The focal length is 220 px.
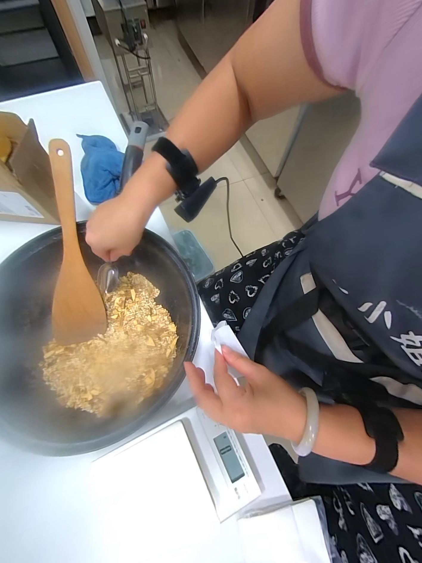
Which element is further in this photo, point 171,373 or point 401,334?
point 171,373

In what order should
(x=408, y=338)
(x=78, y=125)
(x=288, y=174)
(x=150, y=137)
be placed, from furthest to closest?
(x=150, y=137) > (x=288, y=174) > (x=78, y=125) > (x=408, y=338)

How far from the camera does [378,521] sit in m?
0.305

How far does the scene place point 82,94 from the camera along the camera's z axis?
64.5 cm

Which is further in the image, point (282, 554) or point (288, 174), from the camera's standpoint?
point (288, 174)

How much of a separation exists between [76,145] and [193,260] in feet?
2.126

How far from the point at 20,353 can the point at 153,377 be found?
222mm

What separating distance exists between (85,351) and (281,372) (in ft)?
1.202

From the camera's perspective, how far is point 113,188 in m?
0.501

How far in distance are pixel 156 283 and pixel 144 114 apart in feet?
6.061

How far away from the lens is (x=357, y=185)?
19.3 cm

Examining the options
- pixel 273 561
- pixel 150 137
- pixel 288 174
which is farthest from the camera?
pixel 150 137

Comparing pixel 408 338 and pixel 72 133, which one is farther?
pixel 72 133

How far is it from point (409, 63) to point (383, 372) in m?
0.314

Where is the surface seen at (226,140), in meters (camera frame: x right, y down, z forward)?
(0.021, -0.191, 0.302)

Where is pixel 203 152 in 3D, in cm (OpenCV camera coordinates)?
(-1.0, -17.3, 30.0)

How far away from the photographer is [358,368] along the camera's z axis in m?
0.298

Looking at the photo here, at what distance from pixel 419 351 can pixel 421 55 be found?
221 millimetres

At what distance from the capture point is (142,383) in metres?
0.334

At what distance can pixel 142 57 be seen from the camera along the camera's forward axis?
1323 mm

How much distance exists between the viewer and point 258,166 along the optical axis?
159.7 centimetres

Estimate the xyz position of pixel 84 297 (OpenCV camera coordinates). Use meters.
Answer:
(-0.216, 0.028, 0.381)

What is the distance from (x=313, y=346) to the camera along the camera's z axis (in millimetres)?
340
